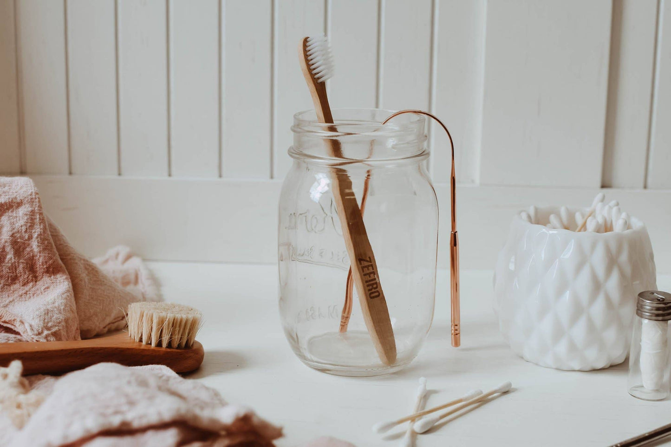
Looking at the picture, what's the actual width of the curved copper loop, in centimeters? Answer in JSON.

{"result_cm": 5.6}

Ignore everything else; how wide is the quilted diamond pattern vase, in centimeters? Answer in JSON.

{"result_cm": 8.8}

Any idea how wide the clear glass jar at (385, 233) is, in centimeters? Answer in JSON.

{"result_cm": 8.6}

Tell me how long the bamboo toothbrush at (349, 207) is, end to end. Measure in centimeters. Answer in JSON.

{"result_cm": 17.3}

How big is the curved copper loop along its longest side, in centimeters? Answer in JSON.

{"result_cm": 13.0}

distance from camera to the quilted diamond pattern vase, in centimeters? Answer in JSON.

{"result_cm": 55.2}

